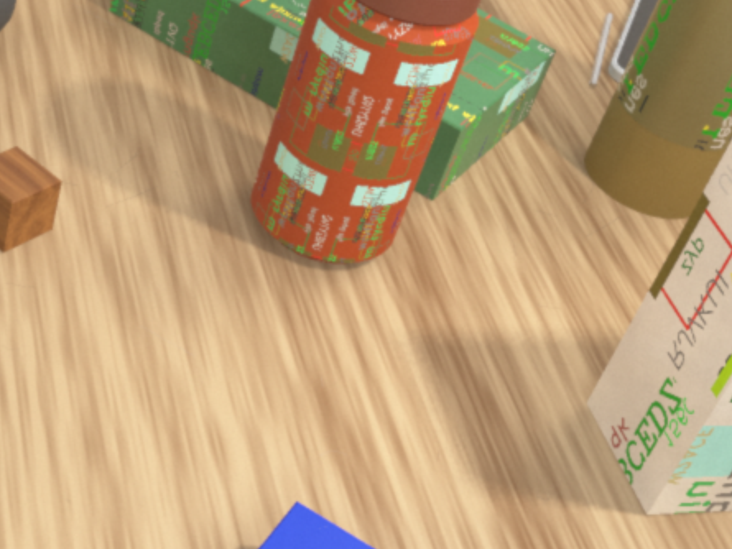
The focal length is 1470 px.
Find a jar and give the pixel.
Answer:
(367, 86)

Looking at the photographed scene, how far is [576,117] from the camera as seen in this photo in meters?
0.738

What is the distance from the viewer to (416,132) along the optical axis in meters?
0.553

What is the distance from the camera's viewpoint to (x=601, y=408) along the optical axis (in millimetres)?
563

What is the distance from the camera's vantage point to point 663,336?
0.528m

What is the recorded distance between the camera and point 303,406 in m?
0.526

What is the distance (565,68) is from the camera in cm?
77.4

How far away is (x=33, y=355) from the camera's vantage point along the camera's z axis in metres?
0.506

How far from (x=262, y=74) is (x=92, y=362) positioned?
0.198 meters

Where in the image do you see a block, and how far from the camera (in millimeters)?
(10, 198), 527 millimeters

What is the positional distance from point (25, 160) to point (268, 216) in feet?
0.324

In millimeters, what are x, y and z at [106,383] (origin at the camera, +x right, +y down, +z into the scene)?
(-90, 38, 506)

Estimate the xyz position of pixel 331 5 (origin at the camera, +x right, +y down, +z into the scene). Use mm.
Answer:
(-12, -96, 526)

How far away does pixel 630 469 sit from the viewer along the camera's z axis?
0.545 meters
